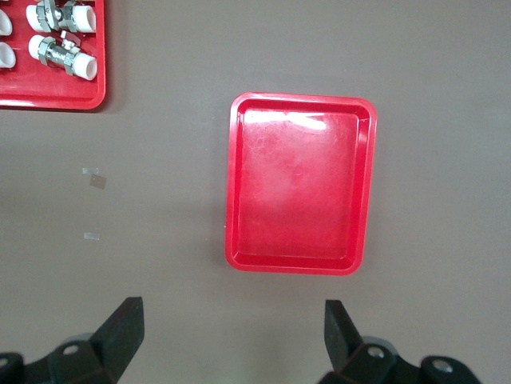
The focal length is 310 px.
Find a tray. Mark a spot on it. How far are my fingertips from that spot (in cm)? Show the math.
Where the fingertips would meet: pixel (237, 306), depth ≈ 16.4 cm
Tray: pixel (300, 148), depth ≈ 58.6 cm
Ahead = object depth − fingertip depth = 58.6 − 16.4 = 42.2 cm
Right of the fingertips ≈ 9.2 cm
Down from the fingertips ≈ -14.4 cm
Distance = √(ahead² + right² + down²) = √(42.2² + 9.2² + (-14.4)²) = 45.5 cm
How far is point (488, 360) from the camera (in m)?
0.648
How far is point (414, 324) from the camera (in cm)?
63.7
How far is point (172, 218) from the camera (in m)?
0.608
